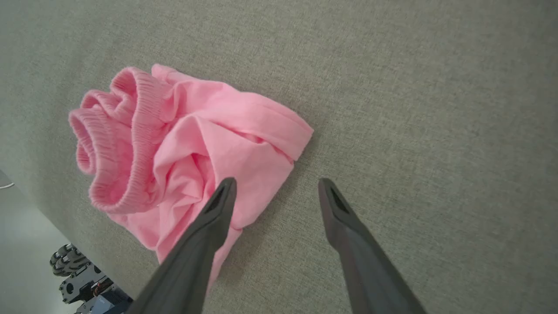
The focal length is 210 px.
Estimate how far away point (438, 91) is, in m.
0.16
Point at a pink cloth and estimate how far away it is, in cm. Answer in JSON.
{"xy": [175, 132], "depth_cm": 14.0}
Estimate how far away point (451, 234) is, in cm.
14.6
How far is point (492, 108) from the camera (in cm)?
15.3
